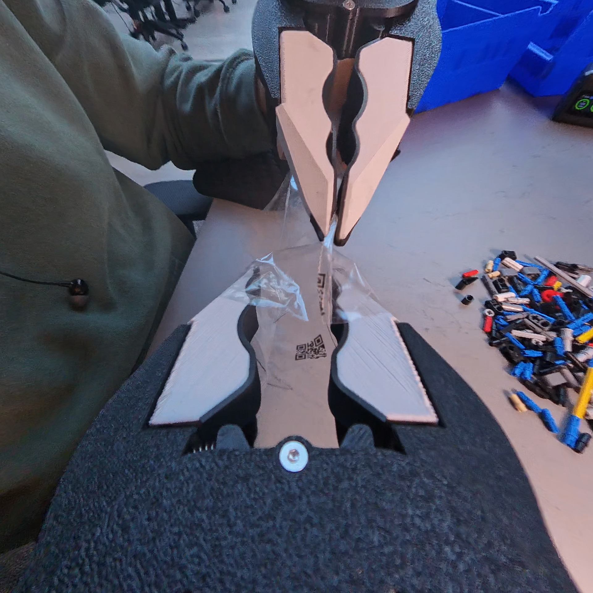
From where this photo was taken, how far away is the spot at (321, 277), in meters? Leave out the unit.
0.108

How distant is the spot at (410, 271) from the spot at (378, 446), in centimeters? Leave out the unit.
22.7

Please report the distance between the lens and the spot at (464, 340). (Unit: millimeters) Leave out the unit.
221

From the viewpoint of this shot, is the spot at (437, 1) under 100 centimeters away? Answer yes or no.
Yes.

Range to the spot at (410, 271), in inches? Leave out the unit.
10.3

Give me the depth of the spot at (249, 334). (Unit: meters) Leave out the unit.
0.104

